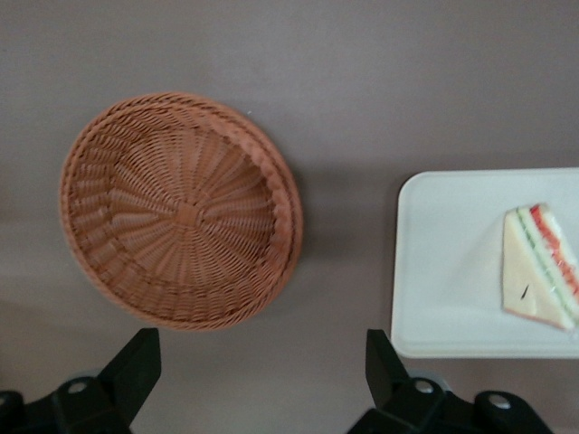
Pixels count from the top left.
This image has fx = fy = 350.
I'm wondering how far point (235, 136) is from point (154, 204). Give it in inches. Around 5.8 in.
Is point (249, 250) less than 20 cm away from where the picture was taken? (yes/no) No
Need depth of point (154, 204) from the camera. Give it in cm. 45.4 cm from the camera.
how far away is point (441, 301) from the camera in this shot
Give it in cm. The camera is 48.2 cm from point (441, 301).
